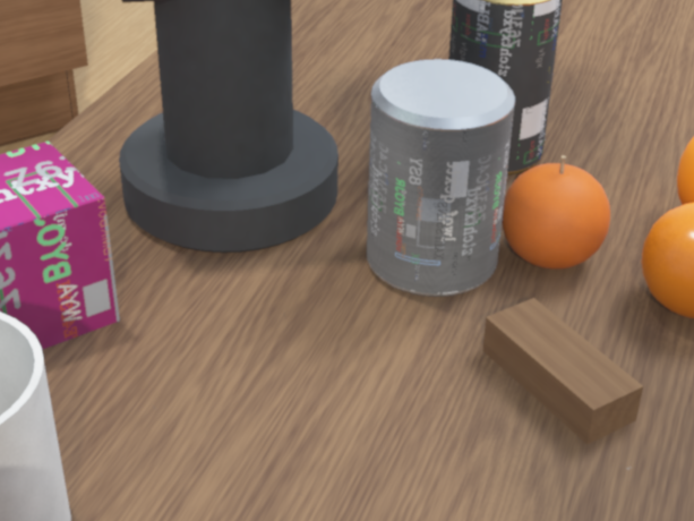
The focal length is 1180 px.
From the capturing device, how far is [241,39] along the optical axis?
2.052ft

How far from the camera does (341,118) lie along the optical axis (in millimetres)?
807

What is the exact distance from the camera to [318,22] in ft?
3.076

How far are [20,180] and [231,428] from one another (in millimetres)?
162

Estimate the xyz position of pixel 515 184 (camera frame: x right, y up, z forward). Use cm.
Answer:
(9.4, 4.2, 65.1)

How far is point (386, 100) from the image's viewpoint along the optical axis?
0.593 m

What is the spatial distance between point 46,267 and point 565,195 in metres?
0.271

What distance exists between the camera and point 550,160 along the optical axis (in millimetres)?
766

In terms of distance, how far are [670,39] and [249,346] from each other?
19.49 inches

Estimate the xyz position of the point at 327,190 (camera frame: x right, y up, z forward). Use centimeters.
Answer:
(-1.1, 4.1, 68.9)

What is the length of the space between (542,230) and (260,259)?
6.27 inches

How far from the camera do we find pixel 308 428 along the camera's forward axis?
21.87 inches

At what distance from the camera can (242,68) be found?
25.01 inches

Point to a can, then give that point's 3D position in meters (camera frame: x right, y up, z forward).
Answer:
(512, 50), at (0.098, 0.124, 0.694)

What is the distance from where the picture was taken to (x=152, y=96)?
82.8cm
